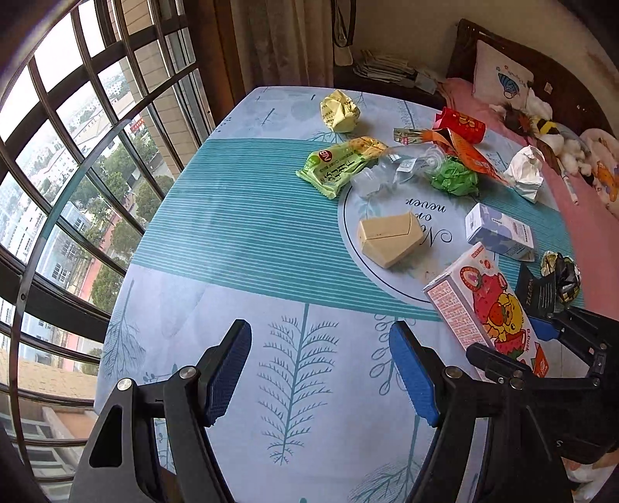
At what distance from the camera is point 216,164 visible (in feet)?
0.97

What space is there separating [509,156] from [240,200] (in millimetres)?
499

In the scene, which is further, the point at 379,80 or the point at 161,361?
the point at 379,80

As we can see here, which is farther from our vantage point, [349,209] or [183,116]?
[183,116]

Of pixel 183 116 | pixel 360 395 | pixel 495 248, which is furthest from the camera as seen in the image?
pixel 183 116

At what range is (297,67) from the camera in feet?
2.16

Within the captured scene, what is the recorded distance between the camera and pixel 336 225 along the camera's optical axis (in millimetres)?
245

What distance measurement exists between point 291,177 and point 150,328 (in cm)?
23.8

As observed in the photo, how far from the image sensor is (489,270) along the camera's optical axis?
6.26 inches

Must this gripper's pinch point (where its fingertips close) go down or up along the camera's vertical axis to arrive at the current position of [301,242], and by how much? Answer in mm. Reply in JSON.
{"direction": "up", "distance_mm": 57}

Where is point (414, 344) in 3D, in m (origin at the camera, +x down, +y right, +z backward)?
(0.035, 0.042, -0.095)

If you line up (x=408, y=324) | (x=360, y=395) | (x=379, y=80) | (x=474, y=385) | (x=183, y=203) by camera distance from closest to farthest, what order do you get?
(x=474, y=385), (x=360, y=395), (x=408, y=324), (x=183, y=203), (x=379, y=80)

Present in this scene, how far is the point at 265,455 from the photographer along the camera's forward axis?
0.15m

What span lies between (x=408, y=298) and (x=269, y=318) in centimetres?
12.8

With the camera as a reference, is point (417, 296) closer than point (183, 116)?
Yes

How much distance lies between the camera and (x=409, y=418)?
161 millimetres

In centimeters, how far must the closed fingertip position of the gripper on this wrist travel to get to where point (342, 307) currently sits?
7.9

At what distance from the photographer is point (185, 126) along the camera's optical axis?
0.57 m

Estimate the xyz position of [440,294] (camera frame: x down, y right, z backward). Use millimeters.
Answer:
(25, 100, -177)

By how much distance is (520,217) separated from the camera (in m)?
0.26

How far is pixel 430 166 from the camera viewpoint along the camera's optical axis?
0.810 ft

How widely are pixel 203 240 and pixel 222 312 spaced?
8.7cm

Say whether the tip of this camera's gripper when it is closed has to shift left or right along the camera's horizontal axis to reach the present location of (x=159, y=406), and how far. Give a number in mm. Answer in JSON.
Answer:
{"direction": "left", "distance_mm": 58}

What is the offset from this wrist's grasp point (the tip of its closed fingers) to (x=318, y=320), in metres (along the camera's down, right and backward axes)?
(0.013, 0.000, -0.072)

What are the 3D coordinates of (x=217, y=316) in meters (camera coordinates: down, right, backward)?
(0.048, -0.094, -0.204)

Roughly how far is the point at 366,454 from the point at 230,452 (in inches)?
4.57

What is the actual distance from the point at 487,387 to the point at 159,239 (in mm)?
323
